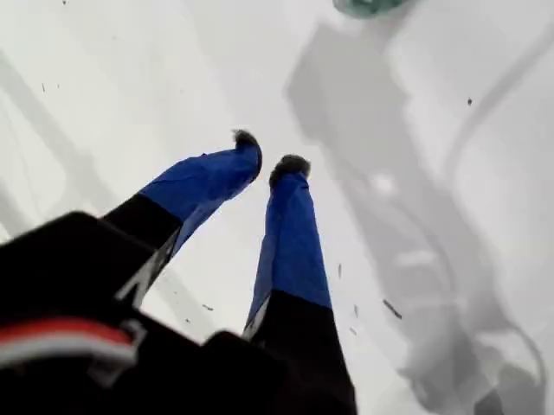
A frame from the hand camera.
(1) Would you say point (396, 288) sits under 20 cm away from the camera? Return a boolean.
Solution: false
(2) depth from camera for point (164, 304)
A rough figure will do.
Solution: 0.41 m
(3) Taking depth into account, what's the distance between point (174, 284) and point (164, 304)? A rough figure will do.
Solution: 0.03 m
